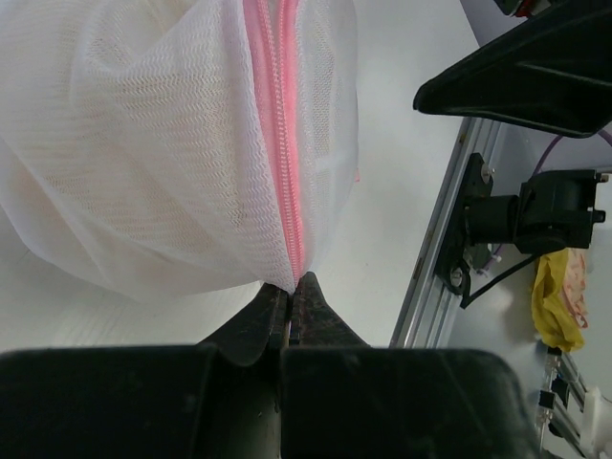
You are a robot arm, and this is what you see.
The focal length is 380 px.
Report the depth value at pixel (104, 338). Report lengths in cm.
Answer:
20.4 centimeters
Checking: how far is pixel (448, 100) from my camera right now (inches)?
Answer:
5.5 inches
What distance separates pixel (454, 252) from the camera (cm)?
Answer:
47.4 centimeters
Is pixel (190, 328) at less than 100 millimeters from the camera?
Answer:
no
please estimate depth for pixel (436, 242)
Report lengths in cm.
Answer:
45.6 centimeters
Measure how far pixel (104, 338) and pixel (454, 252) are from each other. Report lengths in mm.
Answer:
403 millimeters
